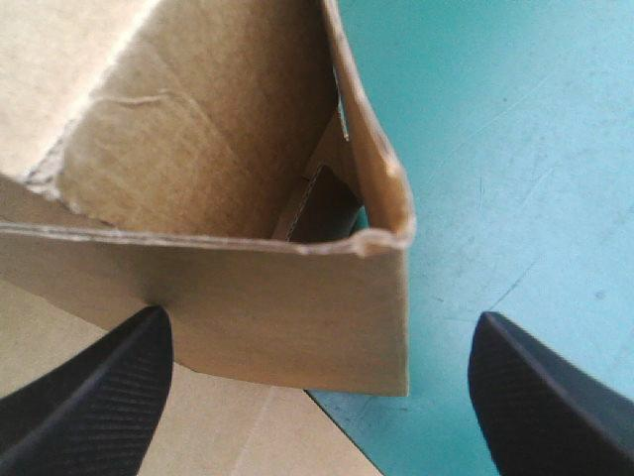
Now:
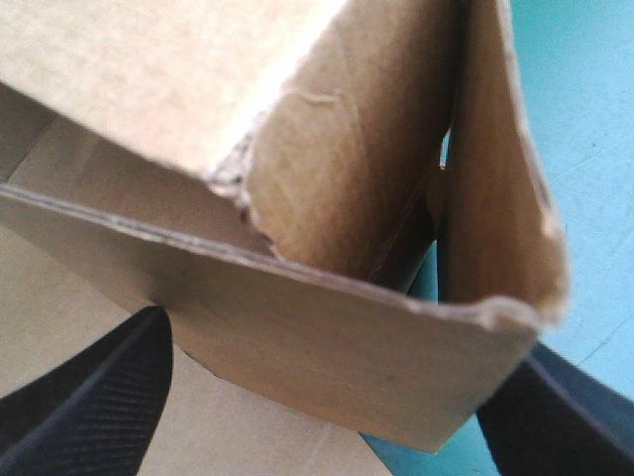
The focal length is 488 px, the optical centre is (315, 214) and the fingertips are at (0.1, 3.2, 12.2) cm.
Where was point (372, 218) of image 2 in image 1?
[254, 193]
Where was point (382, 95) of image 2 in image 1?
[227, 86]
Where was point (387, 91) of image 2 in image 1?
[232, 81]
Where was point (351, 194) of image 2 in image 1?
[213, 176]
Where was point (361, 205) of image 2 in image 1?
[231, 184]
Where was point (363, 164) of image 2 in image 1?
[221, 147]
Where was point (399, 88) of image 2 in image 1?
[248, 77]
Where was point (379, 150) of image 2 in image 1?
[242, 133]
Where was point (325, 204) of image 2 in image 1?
[177, 187]
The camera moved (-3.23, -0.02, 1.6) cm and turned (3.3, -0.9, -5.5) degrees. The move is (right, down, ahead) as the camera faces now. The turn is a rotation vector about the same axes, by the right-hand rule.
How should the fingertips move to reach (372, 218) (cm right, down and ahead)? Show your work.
Match in image 1: (254, 193)
Lens distortion: small
With the camera's turn undone = (254, 193) rotated by (-3.3, 0.9, 5.5) degrees = (263, 216)
Parallax in x = 263 − 372 = -109 px
Pixels from centre = 263 − 315 = -52 px
Depth = (focal length × move right − pixels from centre × move ahead) / parallax = (488 × (-3.23) − (-52) × 1.6) / (-109) = (-1576.24 − (-83.2)) / (-109) = -1493.04 / (-109) = 13.7 cm
Right of the camera = (x − centre x) × depth / focal length = (372 − 315) × 13.7 / 488 = 1.6 cm
Down from the camera = (y − centre y) × depth / focal length = (218 − 214) × 13.7 / 488 = 0.1 cm
From the fingertips = (right, down, depth) − fingertips = (1.6, 0.1, 13.7) − (0.1, 3.2, 12.2) = (1.5, -3.1, 1.5) cm
Between the fingers? no
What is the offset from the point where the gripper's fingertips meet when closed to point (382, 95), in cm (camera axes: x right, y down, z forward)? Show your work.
Match in image 1: (227, 86)
Lens distortion: small
With the camera's turn undone = (227, 86) rotated by (-3.3, 0.9, 5.5) degrees = (247, 109)
Parallax in x = 247 − 382 = -135 px
Pixels from centre = 247 − 315 = -68 px
Depth = (focal length × move right − pixels from centre × move ahead) / parallax = (488 × (-3.23) − (-68) × 1.6) / (-135) = (-1576.24 − (-108.8)) / (-135) = -1467.44 / (-135) = 10.9 cm
Right of the camera = (x − centre x) × depth / focal length = (382 − 315) × 10.9 / 488 = 1.5 cm
Down from the camera = (y − centre y) × depth / focal length = (95 − 214) × 10.9 / 488 = -2.7 cm
From the fingertips = (right, down, depth) − fingertips = (1.5, -2.7, 10.9) − (0.1, 3.2, 12.2) = (1.4, -5.9, -1.3) cm
Between the fingers? no
